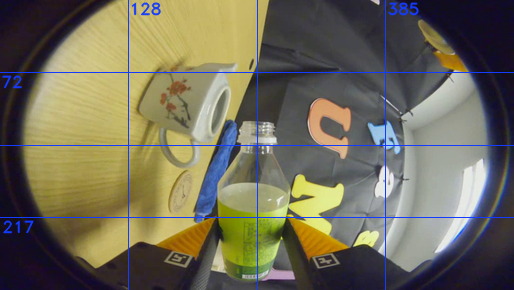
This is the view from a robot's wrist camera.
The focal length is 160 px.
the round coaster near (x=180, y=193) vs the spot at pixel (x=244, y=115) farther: spot at pixel (x=244, y=115)
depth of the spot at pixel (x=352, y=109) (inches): 37.6
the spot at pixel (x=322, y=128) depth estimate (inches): 33.3
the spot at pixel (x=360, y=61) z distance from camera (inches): 29.5
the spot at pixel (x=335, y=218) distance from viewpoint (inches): 28.4
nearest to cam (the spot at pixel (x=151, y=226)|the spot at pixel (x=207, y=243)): spot at pixel (x=207, y=243)
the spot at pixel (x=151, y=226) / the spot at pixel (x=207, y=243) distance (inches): 6.5
